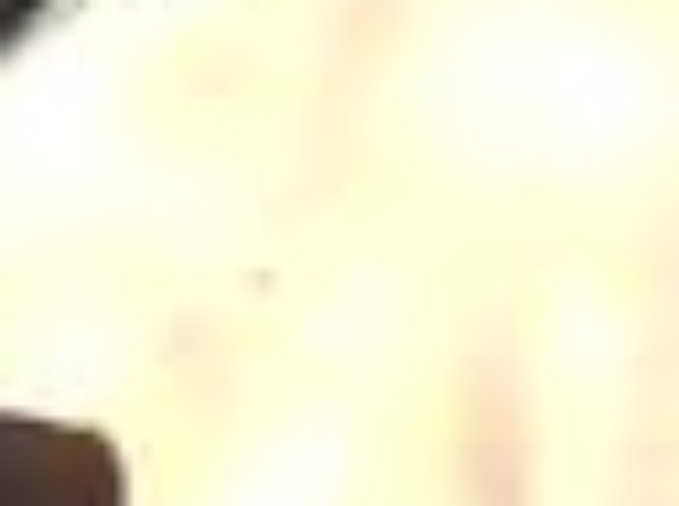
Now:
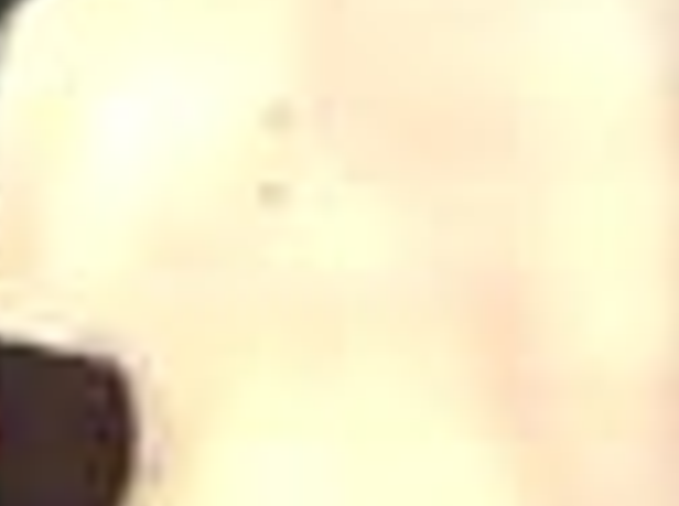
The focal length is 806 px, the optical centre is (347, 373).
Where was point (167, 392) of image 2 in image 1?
[154, 464]
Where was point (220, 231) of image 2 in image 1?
[207, 308]
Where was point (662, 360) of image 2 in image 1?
[624, 435]
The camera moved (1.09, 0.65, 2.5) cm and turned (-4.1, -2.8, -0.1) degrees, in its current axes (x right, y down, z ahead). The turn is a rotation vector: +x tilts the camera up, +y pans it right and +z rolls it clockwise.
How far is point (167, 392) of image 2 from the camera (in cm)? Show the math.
Match in image 1: (154, 464)
Lens distortion: small
Corrected for the turn = (154, 464) rotated by (4.1, 2.8, 0.1) degrees = (196, 405)
Parallax in x = 196 - 167 = 29 px
Pixels from centre = 196 - 347 = -151 px
Depth = (focal length * move right - pixels from centre * move ahead) / parallax = (806 * 1.09 - (-151) * 2.5) / 29 = (878.54 - (-377.5)) / 29 = 1256.04 / 29 = 43.3 cm
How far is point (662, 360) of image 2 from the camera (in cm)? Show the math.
Match in image 1: (624, 435)
Lens distortion: too large to triangulate
Depth by eye ~ 24.1 cm
